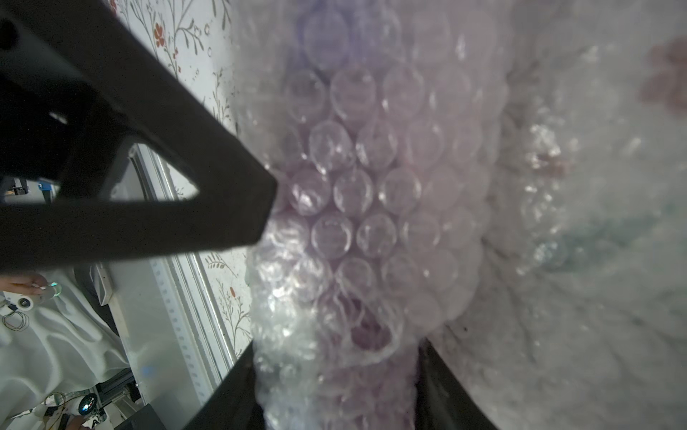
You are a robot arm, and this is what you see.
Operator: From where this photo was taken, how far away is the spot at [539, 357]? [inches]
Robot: Approximately 3.2 in
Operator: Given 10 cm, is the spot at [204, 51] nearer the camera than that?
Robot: Nope
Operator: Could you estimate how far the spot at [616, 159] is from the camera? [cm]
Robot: Approximately 6.1 cm
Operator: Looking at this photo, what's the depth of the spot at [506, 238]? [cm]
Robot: Approximately 7.9 cm
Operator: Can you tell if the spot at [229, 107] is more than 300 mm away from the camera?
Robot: Nope
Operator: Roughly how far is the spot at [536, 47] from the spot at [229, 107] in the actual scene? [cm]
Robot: Approximately 15.1 cm
